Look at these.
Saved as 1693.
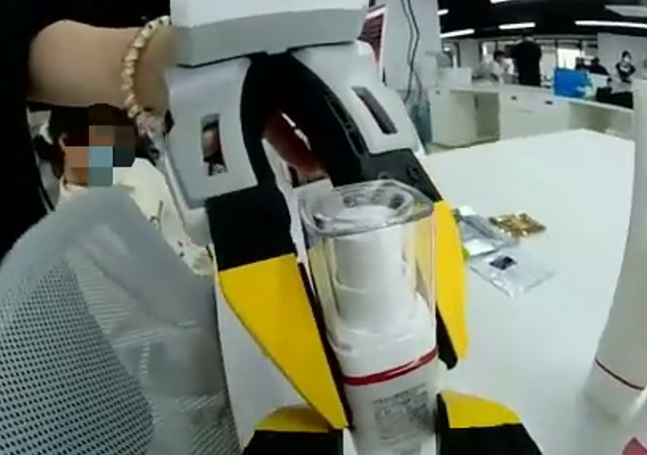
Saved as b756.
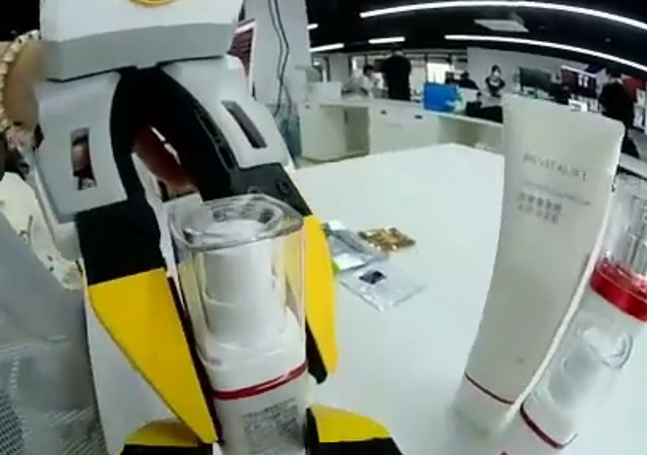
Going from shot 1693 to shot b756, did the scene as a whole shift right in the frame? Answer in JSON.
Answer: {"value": "no"}
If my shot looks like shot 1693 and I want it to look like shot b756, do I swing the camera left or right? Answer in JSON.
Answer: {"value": "right"}
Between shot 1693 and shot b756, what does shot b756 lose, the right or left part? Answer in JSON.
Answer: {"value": "left"}
